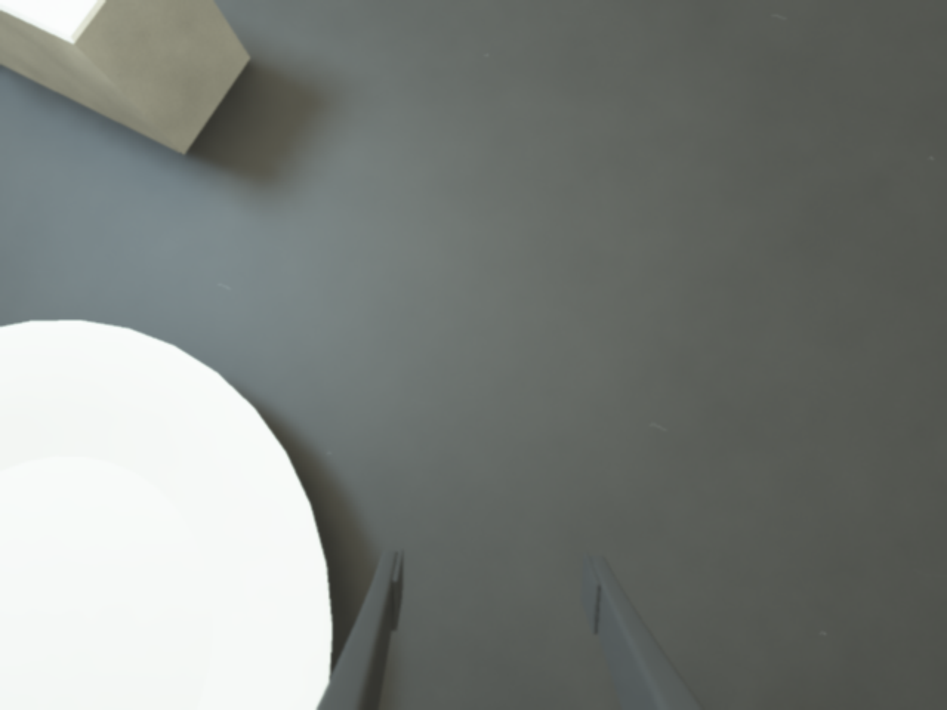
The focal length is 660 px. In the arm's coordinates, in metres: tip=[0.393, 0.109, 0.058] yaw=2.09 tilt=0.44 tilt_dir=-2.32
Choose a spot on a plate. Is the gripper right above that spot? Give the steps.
Plate: pixel (148, 534)
Where the gripper would land: (510, 556)
Gap right in the picture ≈ -0.133 m
Gap up in the picture ≈ 0.005 m
Picture right, in the arm's axes = (cos(yaw), sin(yaw)) = (cos(2.09), sin(2.09)) = (-0.496, 0.868)
Picture up, in the arm's axes = (-sin(yaw), cos(yaw)) = (-0.868, -0.496)
Move = gap right * picture right + gap up * picture up = -0.133 * (-0.496, 0.868) + 0.005 * (-0.868, -0.496) = (0.062, -0.118) m
Target = tip + move = (0.393, 0.109) + (0.062, -0.118) = (0.455, -0.009) m
Length of the move = sqrt(0.062^2 + (-0.118)^2) = 0.133 m
Lined up (within 0.02 m)? 0.133 >= 0.02, so no
